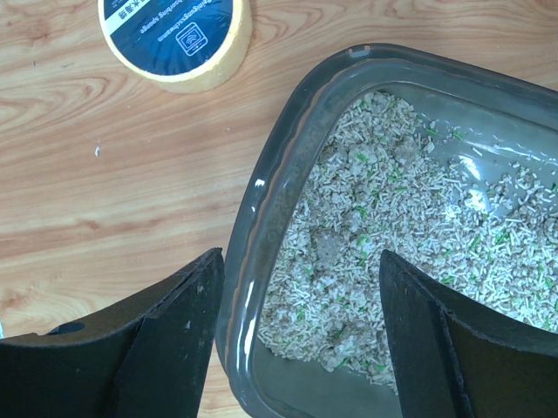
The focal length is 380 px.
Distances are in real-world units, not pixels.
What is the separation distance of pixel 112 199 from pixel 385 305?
270 millimetres

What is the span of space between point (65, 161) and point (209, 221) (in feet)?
0.444

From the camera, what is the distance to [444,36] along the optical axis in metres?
0.280

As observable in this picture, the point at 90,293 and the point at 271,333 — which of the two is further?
the point at 90,293

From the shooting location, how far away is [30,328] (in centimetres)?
35.1

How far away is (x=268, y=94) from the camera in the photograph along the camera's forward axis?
304 mm

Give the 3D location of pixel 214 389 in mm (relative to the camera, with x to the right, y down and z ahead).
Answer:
(-56, 159, 333)

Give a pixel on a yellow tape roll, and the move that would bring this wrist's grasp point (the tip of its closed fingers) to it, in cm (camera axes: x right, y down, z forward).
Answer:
[175,36], offset (-8.1, -14.1, 12.1)

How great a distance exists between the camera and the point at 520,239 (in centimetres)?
27.5

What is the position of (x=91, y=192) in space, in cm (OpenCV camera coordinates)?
(-16.0, -1.4, 33.3)

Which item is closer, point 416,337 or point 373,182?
point 416,337

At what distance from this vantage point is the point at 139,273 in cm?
33.3

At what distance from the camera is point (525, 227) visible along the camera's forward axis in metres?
0.275

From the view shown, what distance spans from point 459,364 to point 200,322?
0.073m

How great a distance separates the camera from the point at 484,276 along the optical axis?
10.82 inches

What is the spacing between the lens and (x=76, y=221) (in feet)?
1.105

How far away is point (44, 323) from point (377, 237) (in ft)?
0.998

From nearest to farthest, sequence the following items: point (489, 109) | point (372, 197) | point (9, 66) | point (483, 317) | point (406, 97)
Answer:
point (483, 317), point (489, 109), point (406, 97), point (372, 197), point (9, 66)
